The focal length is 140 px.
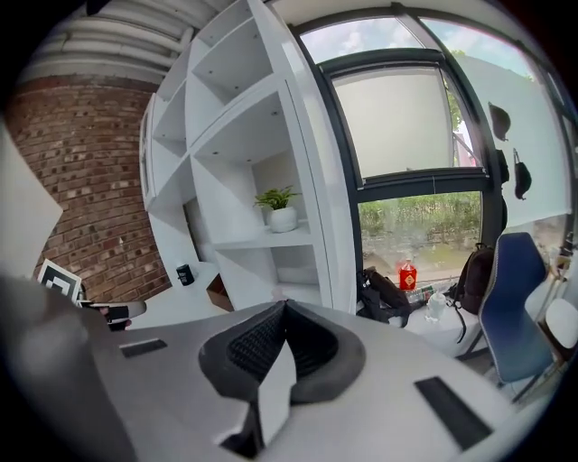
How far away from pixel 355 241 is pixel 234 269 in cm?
60.2

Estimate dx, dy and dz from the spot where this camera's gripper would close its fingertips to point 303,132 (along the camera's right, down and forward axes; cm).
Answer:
(2.7, -18.6, 5.0)

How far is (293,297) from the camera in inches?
16.55

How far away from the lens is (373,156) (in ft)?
1.955

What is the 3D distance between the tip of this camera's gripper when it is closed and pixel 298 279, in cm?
40.5

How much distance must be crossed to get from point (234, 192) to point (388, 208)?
0.782m

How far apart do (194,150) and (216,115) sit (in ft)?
0.335

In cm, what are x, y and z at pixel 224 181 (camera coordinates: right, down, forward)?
(-18.1, -14.3, 35.0)

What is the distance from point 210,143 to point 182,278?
0.766 m

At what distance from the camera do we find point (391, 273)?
739mm

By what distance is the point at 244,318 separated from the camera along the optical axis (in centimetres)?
7.8

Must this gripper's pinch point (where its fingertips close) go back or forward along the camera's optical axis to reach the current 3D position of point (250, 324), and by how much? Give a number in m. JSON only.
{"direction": "back", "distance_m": 0.035}

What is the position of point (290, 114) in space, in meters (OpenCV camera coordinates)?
(0.002, -0.164, 0.153)

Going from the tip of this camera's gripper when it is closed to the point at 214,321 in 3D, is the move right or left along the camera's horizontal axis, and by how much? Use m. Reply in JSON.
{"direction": "left", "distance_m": 0.040}

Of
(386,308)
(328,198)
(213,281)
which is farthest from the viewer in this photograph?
(386,308)

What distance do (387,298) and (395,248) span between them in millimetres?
301

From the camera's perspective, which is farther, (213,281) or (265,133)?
(213,281)

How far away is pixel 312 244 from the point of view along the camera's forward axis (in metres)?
0.189

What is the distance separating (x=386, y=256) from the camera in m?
0.737

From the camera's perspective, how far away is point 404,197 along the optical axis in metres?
0.552

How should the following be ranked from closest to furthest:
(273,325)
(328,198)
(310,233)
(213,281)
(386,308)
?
(273,325), (328,198), (310,233), (213,281), (386,308)

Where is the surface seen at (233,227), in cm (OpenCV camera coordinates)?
(-15.6, -1.3, 36.9)

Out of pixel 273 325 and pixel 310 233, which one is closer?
pixel 273 325

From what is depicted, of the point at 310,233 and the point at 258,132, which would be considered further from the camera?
the point at 258,132

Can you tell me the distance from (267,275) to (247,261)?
0.372ft

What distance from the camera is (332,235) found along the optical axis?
0.179 meters

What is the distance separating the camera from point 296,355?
0.284 feet
